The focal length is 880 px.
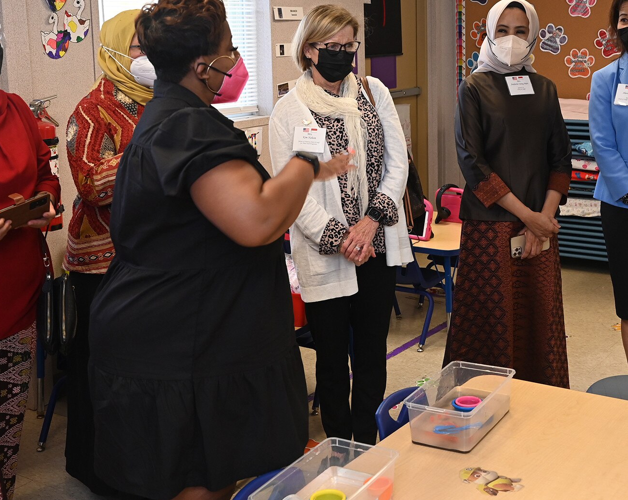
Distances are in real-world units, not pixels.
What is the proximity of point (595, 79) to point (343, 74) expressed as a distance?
1.14 meters

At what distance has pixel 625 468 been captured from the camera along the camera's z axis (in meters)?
1.88

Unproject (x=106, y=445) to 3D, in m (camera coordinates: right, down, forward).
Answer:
(-0.46, 0.44, 1.97)

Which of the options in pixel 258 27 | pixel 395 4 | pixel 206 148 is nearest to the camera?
pixel 206 148

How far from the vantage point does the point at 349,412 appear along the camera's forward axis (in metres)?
3.24

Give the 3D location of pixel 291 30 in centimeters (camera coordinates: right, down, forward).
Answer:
(-14, -140, 559)

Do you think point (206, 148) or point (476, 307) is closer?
point (206, 148)

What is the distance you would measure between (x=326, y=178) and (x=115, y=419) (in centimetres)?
70

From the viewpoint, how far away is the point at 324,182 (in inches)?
121

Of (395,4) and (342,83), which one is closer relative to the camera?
(342,83)

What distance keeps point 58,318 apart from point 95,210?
40 cm

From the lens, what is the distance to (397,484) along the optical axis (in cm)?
181

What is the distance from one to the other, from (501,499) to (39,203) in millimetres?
1643

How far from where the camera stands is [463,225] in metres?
3.53

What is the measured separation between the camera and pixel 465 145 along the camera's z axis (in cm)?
340

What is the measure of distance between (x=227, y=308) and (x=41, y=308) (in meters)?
1.20

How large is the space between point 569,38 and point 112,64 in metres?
4.61

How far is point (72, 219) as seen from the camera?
120 inches

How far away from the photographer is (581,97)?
665cm

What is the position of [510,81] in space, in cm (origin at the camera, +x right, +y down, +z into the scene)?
(75, -64, 338)

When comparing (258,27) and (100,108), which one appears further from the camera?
(258,27)

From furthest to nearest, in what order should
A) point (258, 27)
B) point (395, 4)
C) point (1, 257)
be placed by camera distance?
point (395, 4)
point (258, 27)
point (1, 257)

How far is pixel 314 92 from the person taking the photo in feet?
9.83
